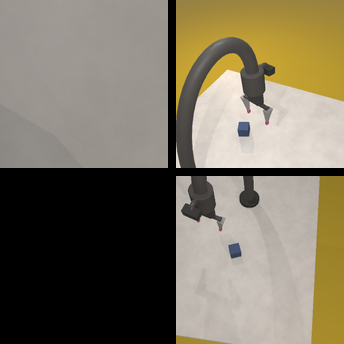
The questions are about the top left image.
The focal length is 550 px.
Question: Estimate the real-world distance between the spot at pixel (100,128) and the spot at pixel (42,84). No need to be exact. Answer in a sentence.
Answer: The Euclidean distance from the spot at pixel (100,128) to the spot at pixel (42,84) measures 4 centimetres.

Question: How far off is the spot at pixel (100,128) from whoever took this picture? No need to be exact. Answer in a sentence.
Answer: The camera sees the spot at pixel (100,128) at a depth of 31 centimetres.

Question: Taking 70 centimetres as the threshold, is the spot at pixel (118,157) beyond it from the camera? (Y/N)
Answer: N.

